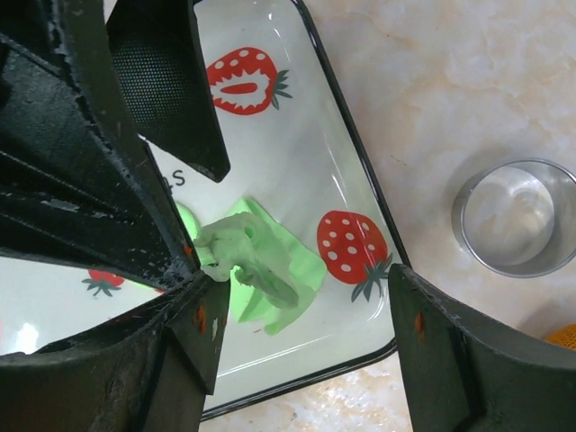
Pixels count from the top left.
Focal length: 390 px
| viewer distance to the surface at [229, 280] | 0.150 metres |
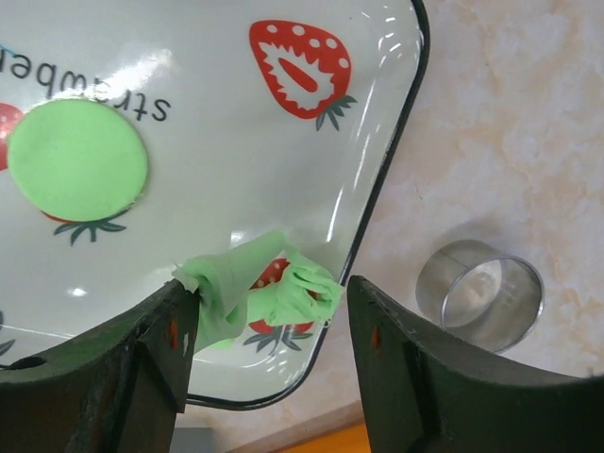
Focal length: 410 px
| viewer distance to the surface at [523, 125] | 0.266 metres |
